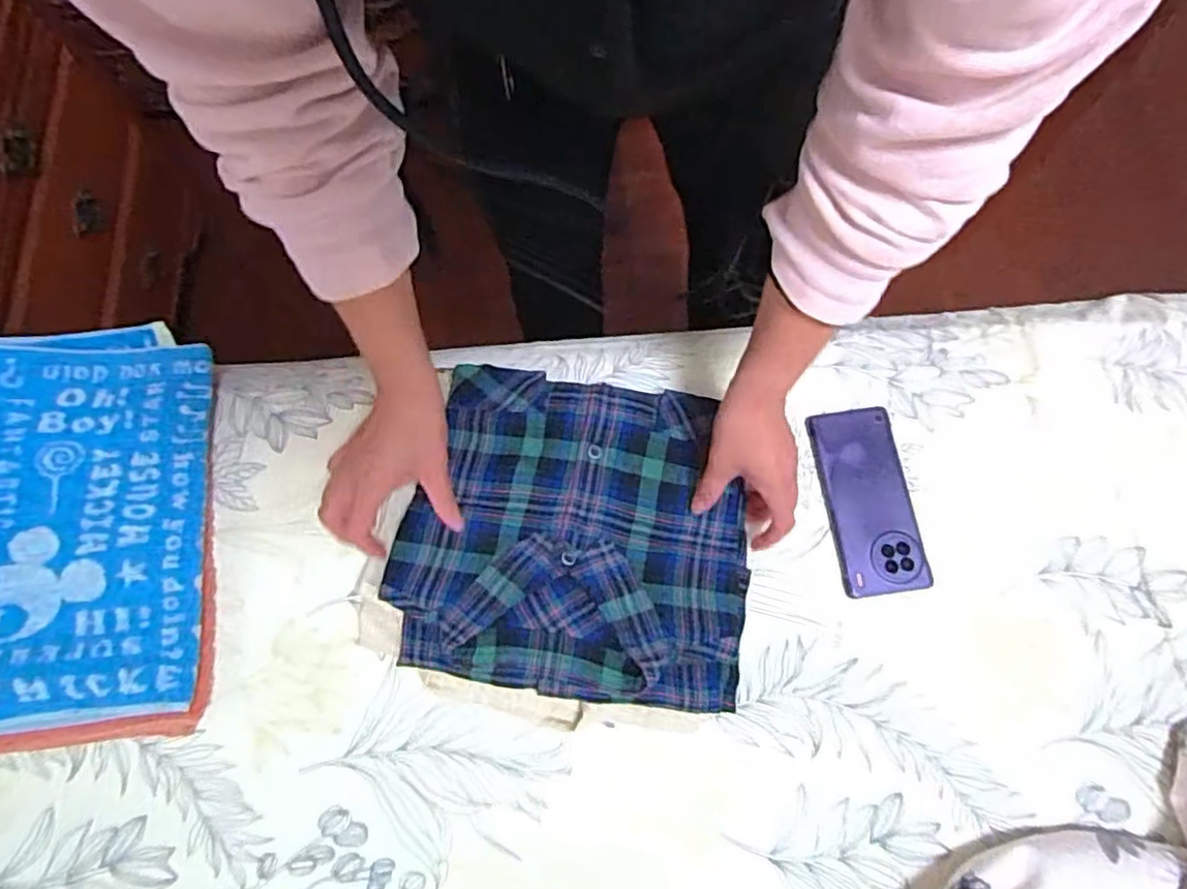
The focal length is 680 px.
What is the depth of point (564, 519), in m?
0.56
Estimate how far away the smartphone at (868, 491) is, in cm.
60.0
